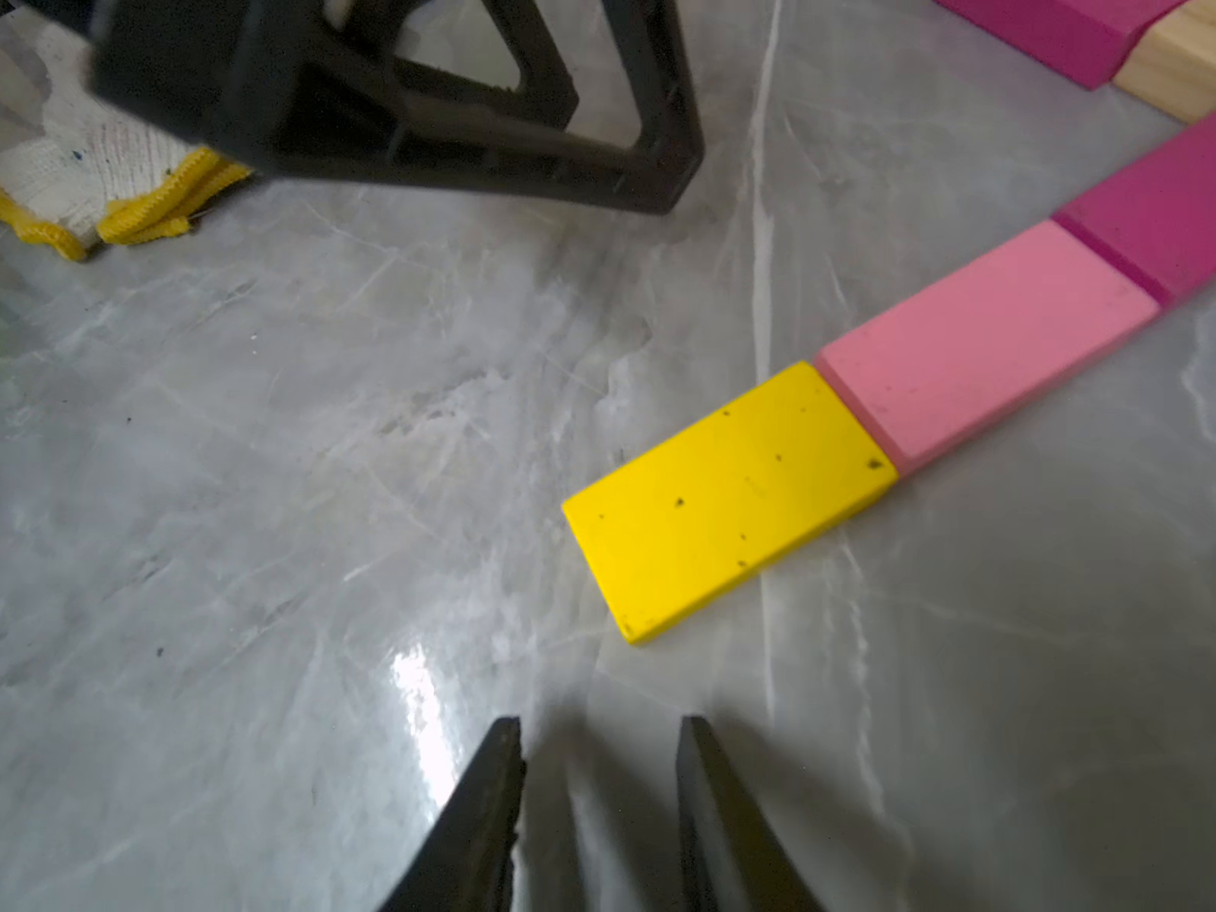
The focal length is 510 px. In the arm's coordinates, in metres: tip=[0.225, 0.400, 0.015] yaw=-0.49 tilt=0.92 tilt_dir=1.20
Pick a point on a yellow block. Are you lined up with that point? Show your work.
Yellow block: pixel (727, 498)
Where the gripper would land if lowered straight down: (608, 745)
Gap right in the image ≈ 0.027 m
Gap up in the image ≈ 0.041 m
Image right, in the arm's axes = (cos(yaw), sin(yaw)) = (cos(-0.49), sin(-0.49)) = (0.882, -0.471)
Image up, in the arm's axes = (-sin(yaw), cos(yaw)) = (0.471, 0.882)
Move = gap right * image right + gap up * image up = 0.027 * (0.882, -0.471) + 0.041 * (0.471, 0.882) = (0.043, 0.023) m
New position = tip + move = (0.225, 0.400) + (0.043, 0.023) = (0.268, 0.423) m
Length of the move = sqrt(0.043^2 + 0.023^2) = 0.049 m
Lined up (within 0.02 m)? 0.049 >= 0.02, so no
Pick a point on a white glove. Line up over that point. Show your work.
White glove: pixel (86, 182)
Where the gripper would land if lowered straight down: (608, 745)
Gap right in the image ≈ -0.188 m
Gap up in the image ≈ 0.166 m
Image right, in the arm's axes = (cos(yaw), sin(yaw)) = (cos(-0.49), sin(-0.49)) = (0.882, -0.471)
Image up, in the arm's axes = (-sin(yaw), cos(yaw)) = (0.471, 0.882)
Move = gap right * image right + gap up * image up = -0.188 * (0.882, -0.471) + 0.166 * (0.471, 0.882) = (-0.088, 0.235) m
New position = tip + move = (0.225, 0.400) + (-0.088, 0.235) = (0.137, 0.635) m
Length of the move = sqrt((-0.088)^2 + 0.235^2) = 0.251 m
Lined up to begin with (within 0.02 m)? 0.251 >= 0.02, so no
